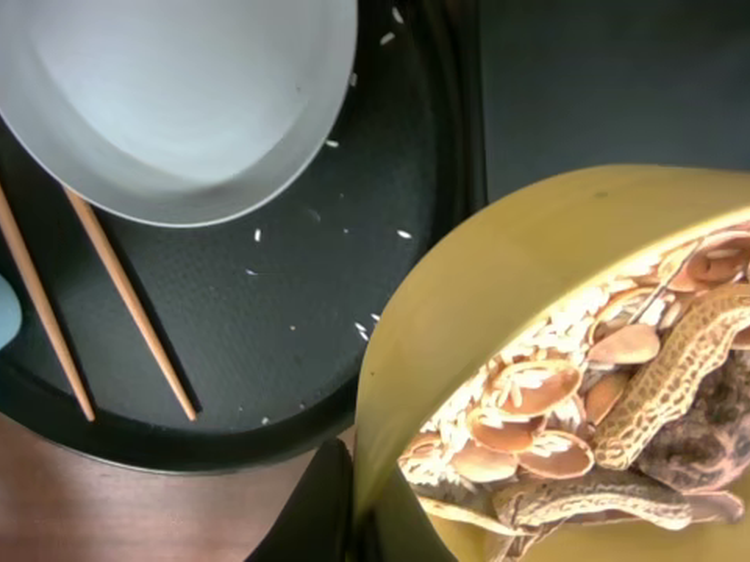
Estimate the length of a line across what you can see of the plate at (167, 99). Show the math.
Real span ≈ 16.9 cm
Edges: (0, 113), (336, 113)
Span in the image = 336 − 0 = 336 px
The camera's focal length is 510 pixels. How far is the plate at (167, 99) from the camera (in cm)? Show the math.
Distance = focal length × real span ÷ span in the image = 510 × 16.9 ÷ 336 = 25.7 cm
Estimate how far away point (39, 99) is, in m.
0.257
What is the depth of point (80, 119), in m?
0.262
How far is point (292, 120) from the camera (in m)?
0.246
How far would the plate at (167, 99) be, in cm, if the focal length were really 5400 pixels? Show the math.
Distance = focal length × real span ÷ span in the image = 5400 × 16.9 ÷ 336 = 271.6 cm
